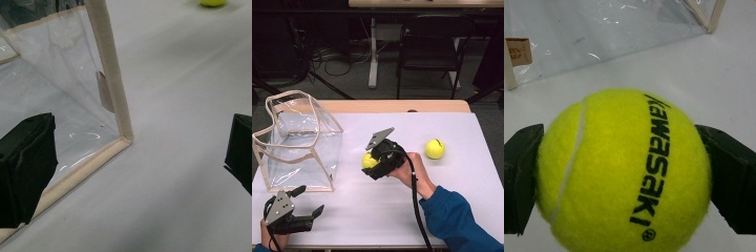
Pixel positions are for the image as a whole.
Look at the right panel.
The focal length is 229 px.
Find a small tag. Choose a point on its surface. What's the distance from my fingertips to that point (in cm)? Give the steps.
Where the fingertips would meet: pixel (616, 143), depth: about 11.2 cm
Small tag: pixel (516, 50), depth: about 18.6 cm
Forward = object depth - fingertip depth = 18.6 - 11.2 = 7.4 cm
Right of the fingertips: about -7.7 cm
Down from the fingertips: about -7.0 cm
Straight-line distance = sqrt(forward^2 + right^2 + down^2) = sqrt(7.4^2 + (-7.7)^2 + (-7.0)^2) = 12.8 cm
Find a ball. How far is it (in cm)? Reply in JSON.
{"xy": [624, 168], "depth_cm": 6.5}
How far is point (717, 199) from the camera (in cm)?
8.3
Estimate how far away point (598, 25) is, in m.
0.267
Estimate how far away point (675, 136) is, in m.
0.071
